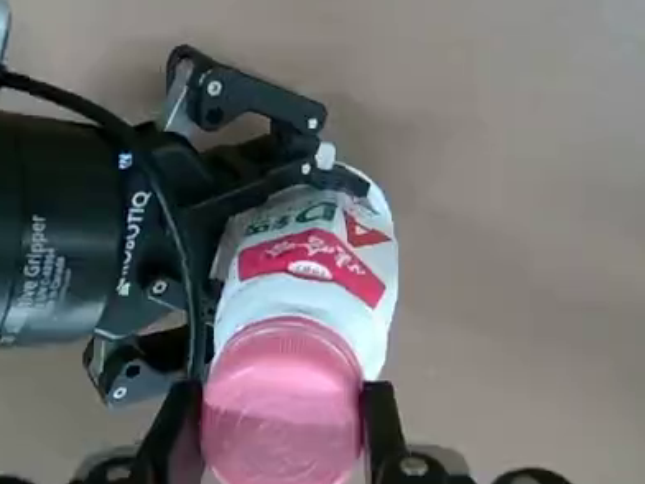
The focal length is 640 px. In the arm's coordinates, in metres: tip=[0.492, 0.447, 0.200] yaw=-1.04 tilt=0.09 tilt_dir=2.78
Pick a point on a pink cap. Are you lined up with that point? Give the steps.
Pink cap: pixel (280, 415)
Going straight down, the gripper lands at: (286, 407)
Gap right in the image ≈ 0.000 m
Gap up in the image ≈ 0.004 m
Image right, in the arm's axes = (cos(yaw), sin(yaw)) = (cos(-1.04), sin(-1.04)) = (0.506, -0.862)
Image up, in the arm's axes = (-sin(yaw), cos(yaw)) = (0.862, 0.506)
Move = gap right × image right + gap up × image up = 0.000 × (0.506, -0.862) + 0.004 × (0.862, 0.506) = (0.003, 0.002) m
Goal = tip + move = (0.492, 0.447) + (0.003, 0.002) = (0.495, 0.449) m
Length of the move = √(0.003² + 0.002²) = 0.004 m
Lined up (within 0.02 m)? 0.004 < 0.02, so yes
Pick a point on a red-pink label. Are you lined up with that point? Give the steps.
Red-pink label: pixel (313, 254)
Going straight down, the gripper lands at: (286, 407)
Gap right in the image ≈ 0.003 m
Gap up in the image ≈ 0.026 m
Image right, in the arm's axes = (cos(yaw), sin(yaw)) = (cos(-1.04), sin(-1.04)) = (0.506, -0.862)
Image up, in the arm's axes = (-sin(yaw), cos(yaw)) = (0.862, 0.506)
Move = gap right × image right + gap up × image up = 0.003 × (0.506, -0.862) + 0.026 × (0.862, 0.506) = (0.024, 0.011) m
Goal = tip + move = (0.492, 0.447) + (0.024, 0.011) = (0.516, 0.458) m
Length of the move = √(0.024² + 0.011²) = 0.026 m
Lined up (within 0.02 m)? 0.026 ≥ 0.02, so no
